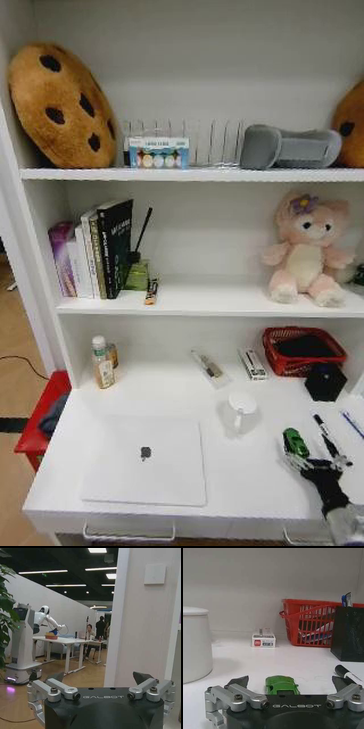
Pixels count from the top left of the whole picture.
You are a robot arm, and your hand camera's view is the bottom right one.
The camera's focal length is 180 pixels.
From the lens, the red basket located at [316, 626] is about 429 mm away.
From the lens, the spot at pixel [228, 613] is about 578 mm away.
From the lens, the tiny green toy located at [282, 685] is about 203 mm away.
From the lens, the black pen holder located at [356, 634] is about 339 mm away.
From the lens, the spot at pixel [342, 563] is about 548 mm away.
